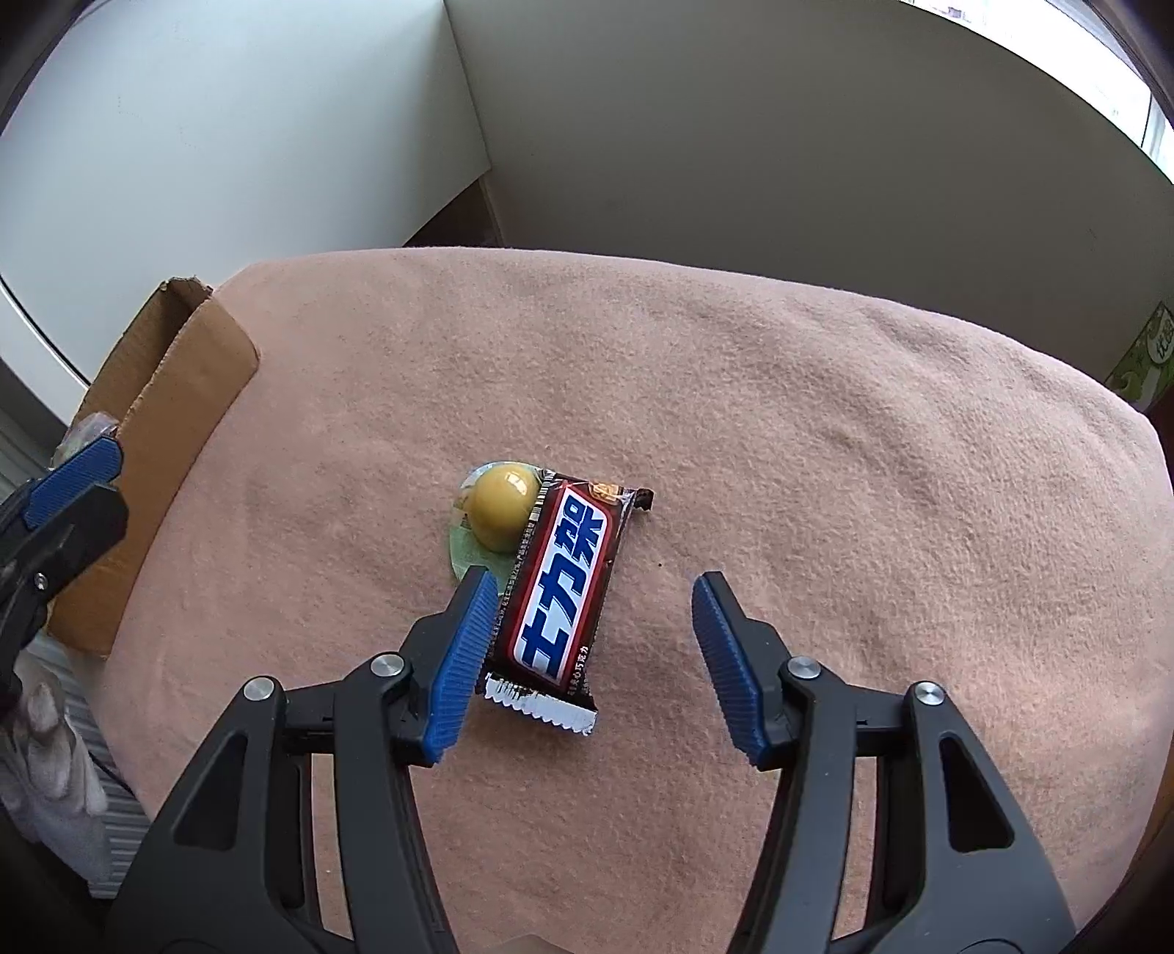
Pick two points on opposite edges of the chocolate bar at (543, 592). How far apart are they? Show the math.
Actual span ≈ 2.7 cm
Edges: (507, 583), (601, 608)
Span in the image = √((601 − 507)² + (608 − 583)²) = 97 px
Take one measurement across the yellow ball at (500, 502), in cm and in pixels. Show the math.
Actual span ≈ 2.8 cm
Edges: (484, 545), (515, 464)
Span in the image = √((515 − 484)² + (545 − 464)²) = 87 px
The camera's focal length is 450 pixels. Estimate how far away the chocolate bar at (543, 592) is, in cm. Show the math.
Depth = focal length × actual span / span in the image = 450 × 2.7 / 97 = 12.5 cm
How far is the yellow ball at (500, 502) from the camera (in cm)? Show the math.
Depth = focal length × actual span / span in the image = 450 × 2.8 / 87 = 14.5 cm
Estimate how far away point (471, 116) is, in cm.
51.7
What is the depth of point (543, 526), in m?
0.129
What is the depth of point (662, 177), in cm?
52.7
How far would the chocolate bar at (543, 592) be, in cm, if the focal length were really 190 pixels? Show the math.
Depth = focal length × actual span / span in the image = 190 × 2.7 / 97 = 5.3 cm
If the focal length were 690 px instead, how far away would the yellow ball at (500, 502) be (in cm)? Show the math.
Depth = focal length × actual span / span in the image = 690 × 2.8 / 87 = 22.2 cm
